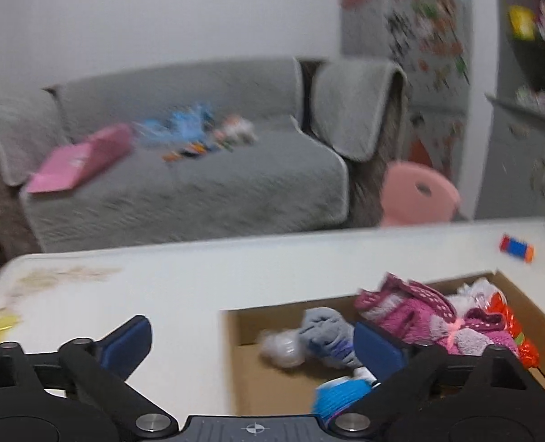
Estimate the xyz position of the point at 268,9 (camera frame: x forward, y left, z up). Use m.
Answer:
(1.480, 0.005, 1.078)

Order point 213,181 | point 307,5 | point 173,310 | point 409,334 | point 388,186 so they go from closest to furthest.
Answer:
1. point 409,334
2. point 173,310
3. point 388,186
4. point 213,181
5. point 307,5

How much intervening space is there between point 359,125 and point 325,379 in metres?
0.984

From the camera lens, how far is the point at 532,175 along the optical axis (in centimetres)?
104.5

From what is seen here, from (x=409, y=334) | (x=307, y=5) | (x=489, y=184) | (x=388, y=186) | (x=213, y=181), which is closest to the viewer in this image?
(x=409, y=334)

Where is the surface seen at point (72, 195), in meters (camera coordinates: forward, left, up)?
(0.995, 0.667, 0.095)

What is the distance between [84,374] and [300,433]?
0.056 metres

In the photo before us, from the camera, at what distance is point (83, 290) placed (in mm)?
390

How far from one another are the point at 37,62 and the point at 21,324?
165.4 centimetres

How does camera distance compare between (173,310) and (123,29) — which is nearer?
(173,310)

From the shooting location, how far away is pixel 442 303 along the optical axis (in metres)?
0.268

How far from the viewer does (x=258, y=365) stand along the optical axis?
29.2 centimetres

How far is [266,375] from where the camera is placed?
28.2 cm

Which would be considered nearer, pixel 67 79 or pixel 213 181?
pixel 213 181

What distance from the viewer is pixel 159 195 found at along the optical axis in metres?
1.051

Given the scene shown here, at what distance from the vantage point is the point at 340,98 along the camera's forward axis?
1.179 m

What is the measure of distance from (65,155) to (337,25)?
4.818 ft

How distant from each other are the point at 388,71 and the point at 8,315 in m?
1.161

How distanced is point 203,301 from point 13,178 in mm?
1032

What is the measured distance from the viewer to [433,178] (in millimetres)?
823

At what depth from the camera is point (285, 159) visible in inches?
45.92

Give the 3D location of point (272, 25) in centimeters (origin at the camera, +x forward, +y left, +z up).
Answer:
(151.8, -1.1, 100.1)

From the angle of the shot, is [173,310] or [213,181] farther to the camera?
[213,181]
